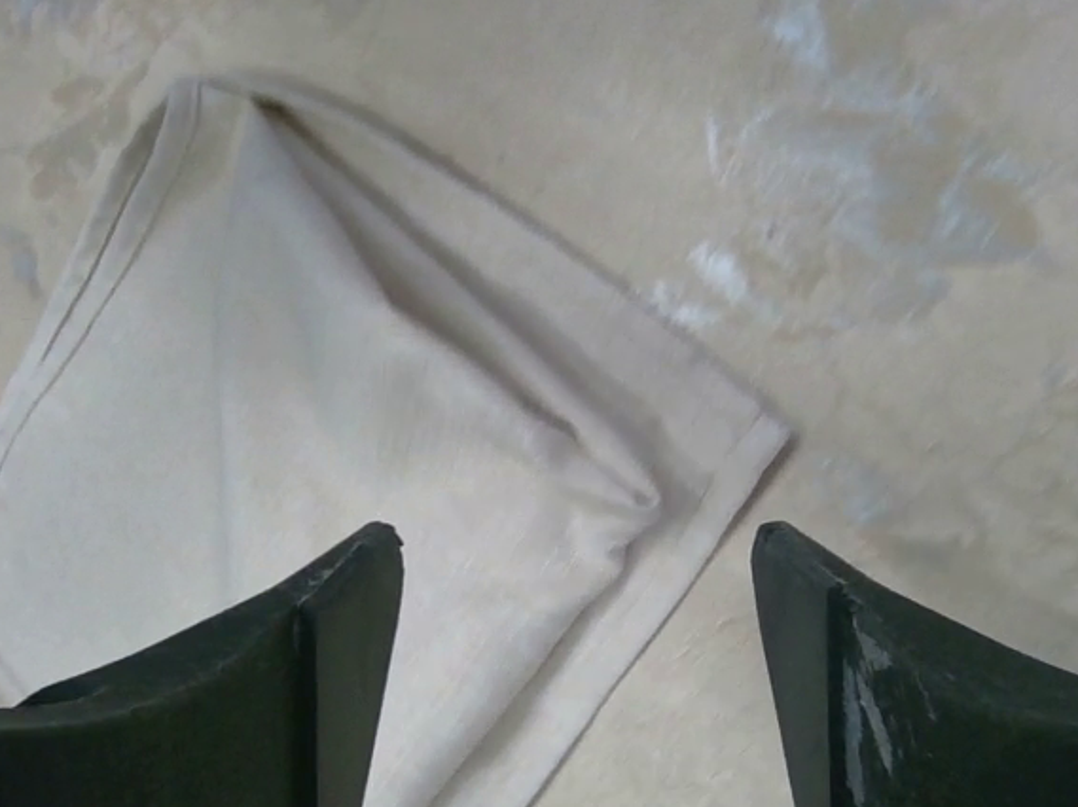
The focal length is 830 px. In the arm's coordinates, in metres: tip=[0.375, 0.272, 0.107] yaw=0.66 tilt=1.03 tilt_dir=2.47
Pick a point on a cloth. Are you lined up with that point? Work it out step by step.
Cloth: pixel (332, 355)
Spot straight below the gripper: (702, 531)
Error right in the image ~ -0.128 m
Error up in the image ~ 0.060 m
Image right, in the arm's axes = (cos(yaw), sin(yaw)) = (cos(0.66), sin(0.66)) = (0.790, 0.613)
Image up, in the arm's axes = (-sin(yaw), cos(yaw)) = (-0.613, 0.790)
Move = error right * image right + error up * image up = -0.128 * (0.790, 0.613) + 0.060 * (-0.613, 0.790) = (-0.138, -0.031) m
Target = tip + move = (0.375, 0.272) + (-0.138, -0.031) = (0.237, 0.241) m
Distance to move = sqrt((-0.138)**2 + (-0.031)**2) = 0.141 m
Lined up (within 0.02 m)? 0.141 >= 0.02, so no
